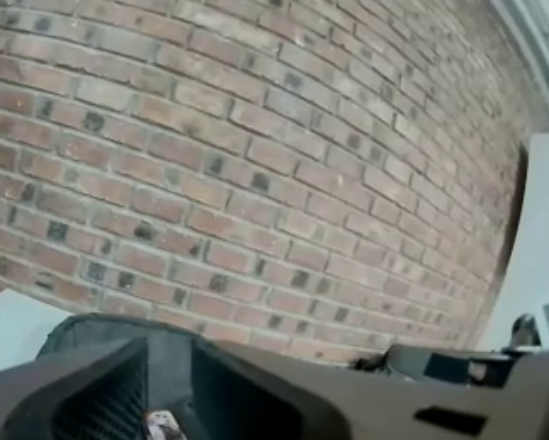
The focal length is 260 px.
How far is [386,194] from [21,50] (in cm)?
94.0

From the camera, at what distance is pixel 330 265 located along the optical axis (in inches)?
26.82

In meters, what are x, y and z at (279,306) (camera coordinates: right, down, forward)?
(0.019, 0.209, 0.635)

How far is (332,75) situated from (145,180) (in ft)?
1.647

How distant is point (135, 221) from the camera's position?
450 millimetres

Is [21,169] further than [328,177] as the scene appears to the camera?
No

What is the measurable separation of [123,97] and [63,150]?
16.0cm

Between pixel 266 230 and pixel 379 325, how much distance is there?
52.6 centimetres

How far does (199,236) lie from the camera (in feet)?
1.697

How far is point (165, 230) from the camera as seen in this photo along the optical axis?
48.1cm

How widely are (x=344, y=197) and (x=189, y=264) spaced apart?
1.318ft

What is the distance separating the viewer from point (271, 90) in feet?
1.766

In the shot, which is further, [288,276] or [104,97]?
[288,276]

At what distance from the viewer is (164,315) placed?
508 mm

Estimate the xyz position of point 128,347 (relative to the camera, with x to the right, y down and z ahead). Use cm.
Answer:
(-5.0, 4.9, 7.9)

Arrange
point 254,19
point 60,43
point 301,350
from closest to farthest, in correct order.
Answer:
point 60,43, point 254,19, point 301,350

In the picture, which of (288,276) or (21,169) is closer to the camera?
(21,169)

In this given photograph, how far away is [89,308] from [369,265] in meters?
0.718

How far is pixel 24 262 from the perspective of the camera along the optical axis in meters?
0.352

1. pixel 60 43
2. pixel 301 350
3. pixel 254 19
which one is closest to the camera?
pixel 60 43

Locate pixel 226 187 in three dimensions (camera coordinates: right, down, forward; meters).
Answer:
(-0.095, -0.067, 0.526)

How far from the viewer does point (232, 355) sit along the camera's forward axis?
87mm

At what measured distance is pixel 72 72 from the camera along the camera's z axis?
1.135ft
